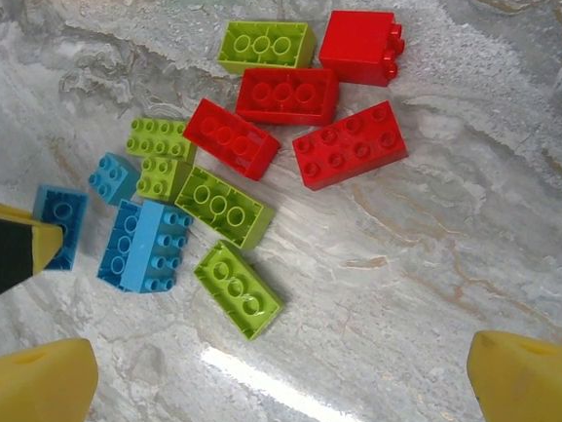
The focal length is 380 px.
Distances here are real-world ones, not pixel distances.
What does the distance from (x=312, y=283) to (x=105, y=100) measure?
254 millimetres

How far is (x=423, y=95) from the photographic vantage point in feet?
0.766

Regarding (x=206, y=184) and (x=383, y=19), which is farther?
(x=206, y=184)

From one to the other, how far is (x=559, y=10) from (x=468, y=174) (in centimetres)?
10.3

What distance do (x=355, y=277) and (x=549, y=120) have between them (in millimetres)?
138

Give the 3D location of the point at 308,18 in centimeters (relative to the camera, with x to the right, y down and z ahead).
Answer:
(2.0, -14.0, 27.4)

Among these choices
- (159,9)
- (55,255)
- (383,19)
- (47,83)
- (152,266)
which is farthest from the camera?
(47,83)

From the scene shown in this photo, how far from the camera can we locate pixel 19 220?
26.3 cm

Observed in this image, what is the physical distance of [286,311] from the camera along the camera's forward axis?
0.816 feet

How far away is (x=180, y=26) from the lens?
322 millimetres

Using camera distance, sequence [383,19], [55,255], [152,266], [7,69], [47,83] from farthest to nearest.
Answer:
[7,69]
[47,83]
[55,255]
[152,266]
[383,19]

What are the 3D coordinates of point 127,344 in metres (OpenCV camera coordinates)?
(-0.121, 0.105, 0.297)

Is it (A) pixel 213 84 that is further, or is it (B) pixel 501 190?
(A) pixel 213 84

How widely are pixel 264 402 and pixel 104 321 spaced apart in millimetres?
152

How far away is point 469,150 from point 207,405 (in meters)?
0.236

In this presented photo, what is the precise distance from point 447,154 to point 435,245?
54 mm

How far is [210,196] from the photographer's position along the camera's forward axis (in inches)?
10.25

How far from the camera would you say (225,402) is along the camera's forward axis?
256 mm

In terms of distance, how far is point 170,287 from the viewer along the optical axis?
0.924ft

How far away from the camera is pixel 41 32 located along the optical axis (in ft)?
1.314

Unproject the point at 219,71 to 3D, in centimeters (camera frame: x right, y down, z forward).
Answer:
(-4.8, -11.0, 29.8)

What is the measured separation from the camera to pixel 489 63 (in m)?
0.221

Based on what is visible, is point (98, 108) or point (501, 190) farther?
point (98, 108)
